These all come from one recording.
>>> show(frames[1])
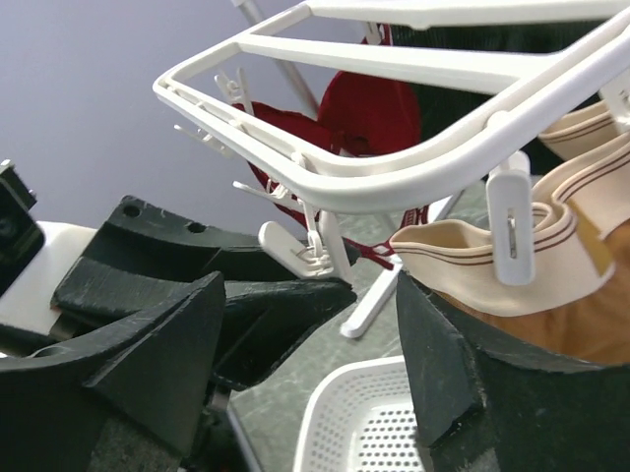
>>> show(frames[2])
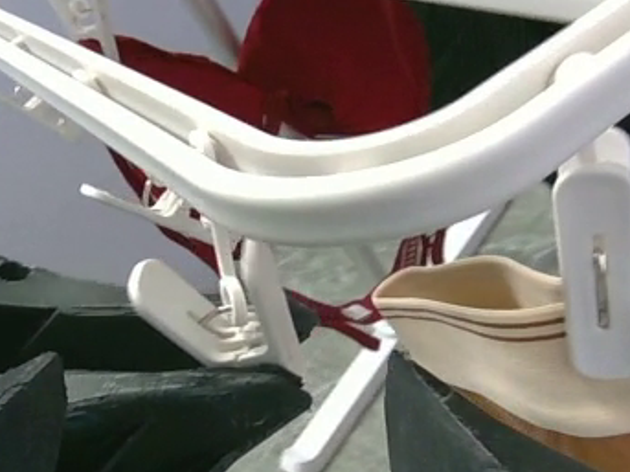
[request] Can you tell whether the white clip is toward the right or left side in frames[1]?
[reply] Right.
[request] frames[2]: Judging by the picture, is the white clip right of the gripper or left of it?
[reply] Right.
